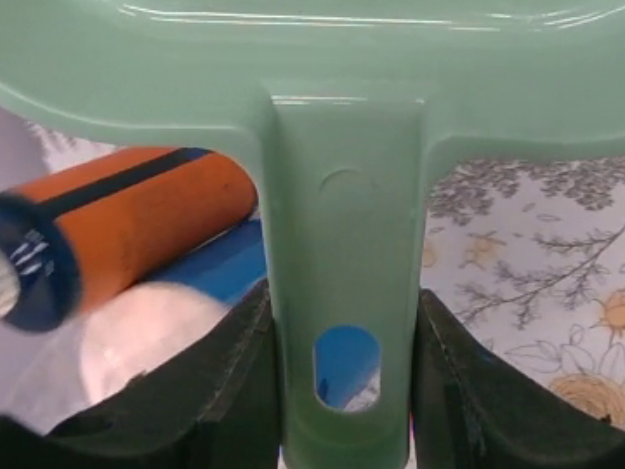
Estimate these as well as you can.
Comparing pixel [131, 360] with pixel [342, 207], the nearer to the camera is pixel [342, 207].
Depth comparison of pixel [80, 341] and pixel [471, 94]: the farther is pixel [80, 341].
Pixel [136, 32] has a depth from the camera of 11.6 cm.
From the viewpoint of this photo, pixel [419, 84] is 10.8 cm away.
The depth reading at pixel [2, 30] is 10.7 cm.
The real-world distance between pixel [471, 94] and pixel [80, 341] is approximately 23.3 cm.
